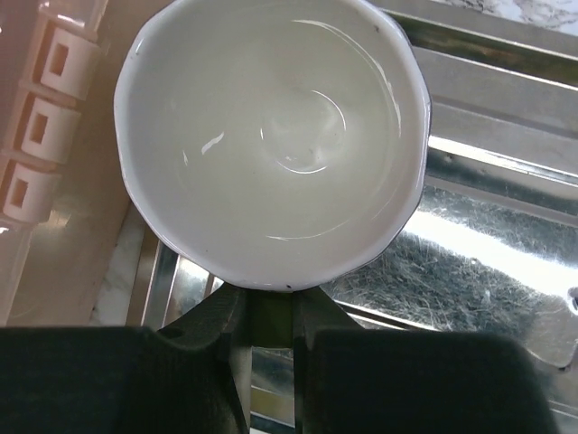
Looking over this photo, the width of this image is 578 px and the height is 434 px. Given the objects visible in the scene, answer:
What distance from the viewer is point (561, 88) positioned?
7.40 inches

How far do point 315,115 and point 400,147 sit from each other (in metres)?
0.028

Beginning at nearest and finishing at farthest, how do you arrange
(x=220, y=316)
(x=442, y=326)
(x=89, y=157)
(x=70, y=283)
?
(x=220, y=316) → (x=89, y=157) → (x=70, y=283) → (x=442, y=326)

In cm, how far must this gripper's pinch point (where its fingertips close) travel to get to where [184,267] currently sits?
9.2

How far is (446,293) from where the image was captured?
20.7 centimetres

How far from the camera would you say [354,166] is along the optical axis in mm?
103

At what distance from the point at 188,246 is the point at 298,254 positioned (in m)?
0.030

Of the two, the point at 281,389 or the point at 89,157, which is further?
the point at 281,389

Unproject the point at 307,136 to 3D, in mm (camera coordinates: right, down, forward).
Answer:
(5, -25, 107)

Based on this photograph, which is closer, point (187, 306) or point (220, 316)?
point (220, 316)

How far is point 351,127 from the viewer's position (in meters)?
0.104

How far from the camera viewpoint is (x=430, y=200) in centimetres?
20.1

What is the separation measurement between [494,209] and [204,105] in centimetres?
17.2

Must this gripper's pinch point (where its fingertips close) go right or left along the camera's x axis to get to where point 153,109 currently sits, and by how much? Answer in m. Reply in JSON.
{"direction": "left", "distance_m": 0.030}

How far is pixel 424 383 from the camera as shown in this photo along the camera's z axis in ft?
0.103

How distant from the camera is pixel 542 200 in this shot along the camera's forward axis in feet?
0.642

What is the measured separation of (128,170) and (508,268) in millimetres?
205

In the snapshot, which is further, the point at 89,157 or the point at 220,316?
the point at 89,157

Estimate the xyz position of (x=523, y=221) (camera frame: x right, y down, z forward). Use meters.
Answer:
(0.131, 0.000, 0.198)

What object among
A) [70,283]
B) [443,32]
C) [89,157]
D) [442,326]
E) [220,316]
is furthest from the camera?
[442,326]

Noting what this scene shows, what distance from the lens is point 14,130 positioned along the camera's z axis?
0.098m

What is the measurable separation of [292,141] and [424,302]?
0.147 meters

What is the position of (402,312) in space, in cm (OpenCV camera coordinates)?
(6.6, 5.4, 21.0)

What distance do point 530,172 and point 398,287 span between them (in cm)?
9.7

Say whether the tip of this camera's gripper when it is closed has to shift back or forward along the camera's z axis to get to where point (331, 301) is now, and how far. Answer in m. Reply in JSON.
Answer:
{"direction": "back", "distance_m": 0.054}

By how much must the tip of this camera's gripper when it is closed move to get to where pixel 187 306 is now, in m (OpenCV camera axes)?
(-0.059, 0.034, 0.072)

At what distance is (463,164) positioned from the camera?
0.197 metres
